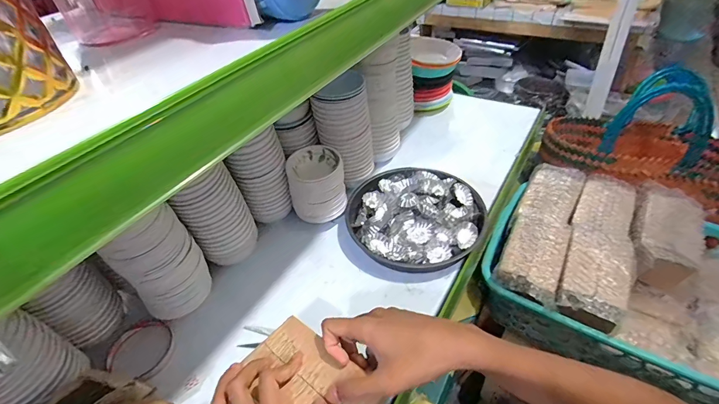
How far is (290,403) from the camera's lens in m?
0.340

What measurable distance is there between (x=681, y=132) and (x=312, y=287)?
87.6 cm

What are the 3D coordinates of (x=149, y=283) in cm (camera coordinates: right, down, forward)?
(-25.8, 10.0, 45.2)

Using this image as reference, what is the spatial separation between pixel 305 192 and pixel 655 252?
545 mm

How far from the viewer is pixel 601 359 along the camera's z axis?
1.907 ft

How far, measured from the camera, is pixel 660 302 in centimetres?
59.8

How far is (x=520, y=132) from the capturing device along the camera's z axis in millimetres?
839

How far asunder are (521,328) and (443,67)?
531 mm

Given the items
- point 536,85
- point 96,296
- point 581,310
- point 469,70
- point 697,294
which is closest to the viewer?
point 96,296

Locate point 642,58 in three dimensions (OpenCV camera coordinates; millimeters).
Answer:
(1423, -721, 1851)

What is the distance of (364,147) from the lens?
64.8cm

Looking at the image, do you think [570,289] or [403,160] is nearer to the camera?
[570,289]

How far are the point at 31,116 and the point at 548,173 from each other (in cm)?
74.8

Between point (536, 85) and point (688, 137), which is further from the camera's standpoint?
point (536, 85)

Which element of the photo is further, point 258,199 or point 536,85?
point 536,85

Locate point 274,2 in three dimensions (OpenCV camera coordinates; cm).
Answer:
(-5.9, -14.0, 25.8)

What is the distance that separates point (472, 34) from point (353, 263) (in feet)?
6.935

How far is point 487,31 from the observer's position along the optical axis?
2157mm

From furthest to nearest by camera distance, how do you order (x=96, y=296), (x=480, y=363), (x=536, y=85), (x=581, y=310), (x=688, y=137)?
(x=536, y=85) > (x=688, y=137) > (x=581, y=310) > (x=96, y=296) > (x=480, y=363)

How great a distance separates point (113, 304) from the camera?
48.4cm

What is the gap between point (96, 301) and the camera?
465 millimetres

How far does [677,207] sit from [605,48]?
0.448 metres

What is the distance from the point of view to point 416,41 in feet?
2.786
